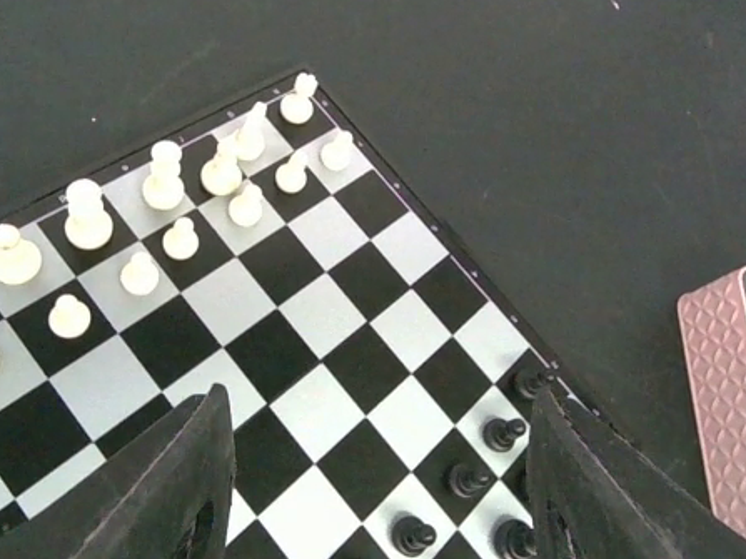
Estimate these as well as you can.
How far are you from the board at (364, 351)? Measure from the fingertips. Report lengths in centimeters. Format: JSON -> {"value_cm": 21.8}
Please estimate the fingertips' distance from the glossy black pawn at (413, 536). Report lengths in centimeters. Format: JSON -> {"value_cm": 20.3}
